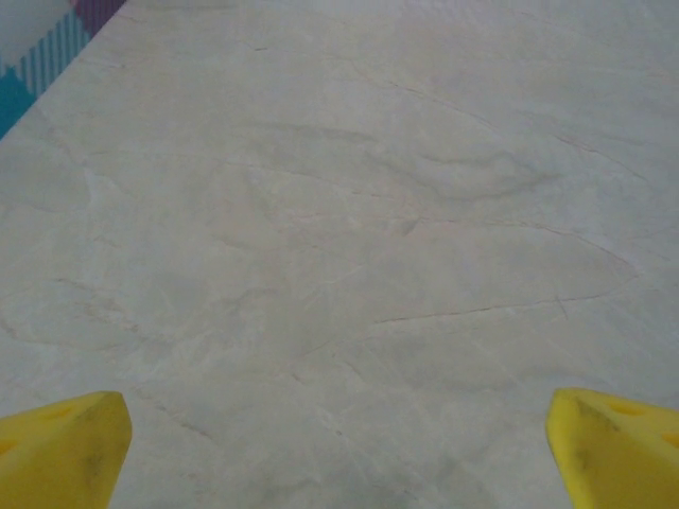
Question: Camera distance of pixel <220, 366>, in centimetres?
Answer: ~17.4 centimeters.

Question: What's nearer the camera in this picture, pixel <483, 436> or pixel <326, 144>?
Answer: Pixel <483, 436>.

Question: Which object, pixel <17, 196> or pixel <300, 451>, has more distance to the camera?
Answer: Pixel <17, 196>.

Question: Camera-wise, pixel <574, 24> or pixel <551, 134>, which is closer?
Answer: Pixel <551, 134>.

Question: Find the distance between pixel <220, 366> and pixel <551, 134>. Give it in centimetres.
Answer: ~21.1 centimeters.

